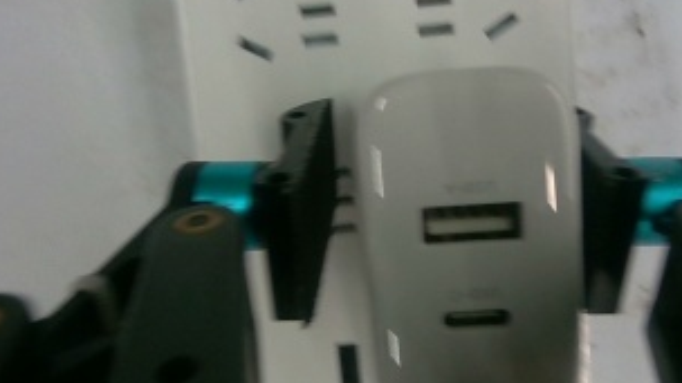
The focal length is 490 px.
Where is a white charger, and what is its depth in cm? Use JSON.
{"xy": [465, 234], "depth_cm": 7.9}
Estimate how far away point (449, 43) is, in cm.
10.7
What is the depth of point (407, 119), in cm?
7.8
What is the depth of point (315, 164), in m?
0.08
